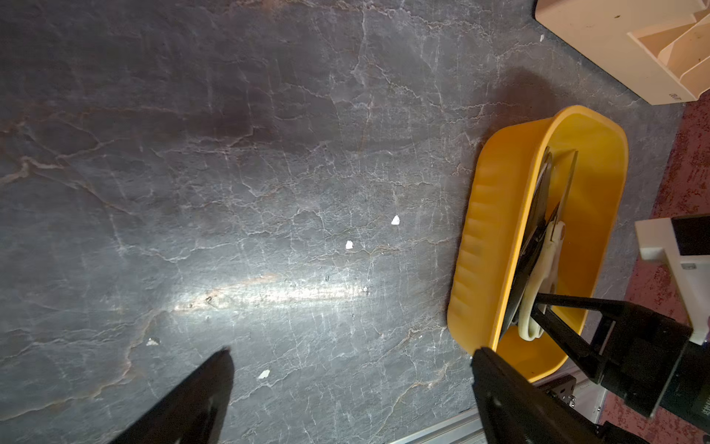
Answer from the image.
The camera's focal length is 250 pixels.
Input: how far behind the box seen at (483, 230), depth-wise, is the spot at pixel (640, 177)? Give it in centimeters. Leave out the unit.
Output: 20.0
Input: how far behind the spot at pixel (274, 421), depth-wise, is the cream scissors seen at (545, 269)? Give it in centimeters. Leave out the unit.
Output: 5.2
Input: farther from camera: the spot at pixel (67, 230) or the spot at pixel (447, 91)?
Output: spot at pixel (447, 91)
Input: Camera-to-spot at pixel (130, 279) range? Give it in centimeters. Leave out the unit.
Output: 14.7
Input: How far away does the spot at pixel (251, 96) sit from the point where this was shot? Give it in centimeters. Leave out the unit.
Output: 15.6
